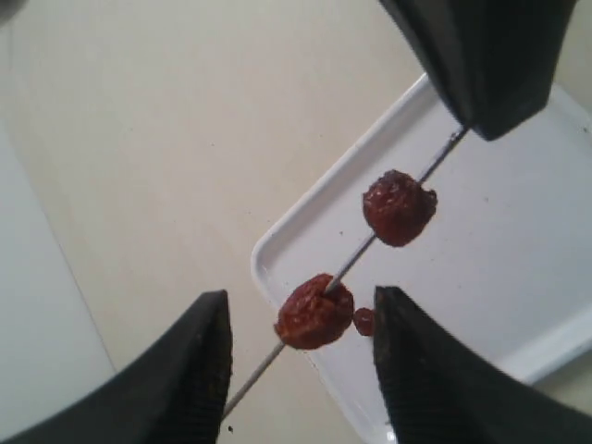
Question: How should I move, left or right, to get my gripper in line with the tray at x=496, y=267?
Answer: right

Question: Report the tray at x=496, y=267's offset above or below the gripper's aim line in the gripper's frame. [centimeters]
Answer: 7.6 down

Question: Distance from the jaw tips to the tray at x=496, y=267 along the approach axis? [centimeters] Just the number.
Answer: 16.8

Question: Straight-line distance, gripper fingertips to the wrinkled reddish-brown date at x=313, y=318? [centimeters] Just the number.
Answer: 1.6

